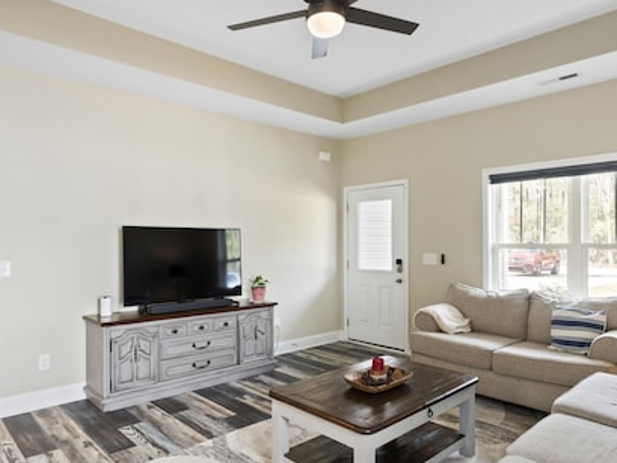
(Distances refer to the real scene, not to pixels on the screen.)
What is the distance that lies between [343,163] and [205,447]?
4137mm

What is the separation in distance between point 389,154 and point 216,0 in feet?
9.66

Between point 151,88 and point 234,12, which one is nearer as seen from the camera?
point 234,12

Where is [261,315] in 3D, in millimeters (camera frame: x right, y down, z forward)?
(-485, 880, 4714)

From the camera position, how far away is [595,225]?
4.13 m

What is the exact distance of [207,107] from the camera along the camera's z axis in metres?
4.71

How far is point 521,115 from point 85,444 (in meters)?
4.61

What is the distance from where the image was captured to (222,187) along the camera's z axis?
4.94 meters

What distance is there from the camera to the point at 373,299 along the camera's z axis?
19.0ft

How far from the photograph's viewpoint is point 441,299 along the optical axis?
200 inches

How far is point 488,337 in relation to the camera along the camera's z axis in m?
4.12

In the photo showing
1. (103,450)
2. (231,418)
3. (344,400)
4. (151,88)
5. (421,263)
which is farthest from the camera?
(421,263)

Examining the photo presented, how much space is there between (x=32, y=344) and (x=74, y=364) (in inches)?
15.1

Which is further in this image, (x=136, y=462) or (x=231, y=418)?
(x=231, y=418)

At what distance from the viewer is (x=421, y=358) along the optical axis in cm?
424

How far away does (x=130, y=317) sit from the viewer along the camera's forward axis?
3873mm

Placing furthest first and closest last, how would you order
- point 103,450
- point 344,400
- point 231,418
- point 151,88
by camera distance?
1. point 151,88
2. point 231,418
3. point 103,450
4. point 344,400

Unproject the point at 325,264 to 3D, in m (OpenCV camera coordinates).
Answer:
(0.22, 0.44, 5.96)

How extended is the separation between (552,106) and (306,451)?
3.72 m

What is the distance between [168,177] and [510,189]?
11.3ft

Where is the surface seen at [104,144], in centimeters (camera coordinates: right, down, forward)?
(-182, -77, 411)

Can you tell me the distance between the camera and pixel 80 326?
3937mm

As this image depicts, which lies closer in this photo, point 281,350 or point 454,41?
point 454,41
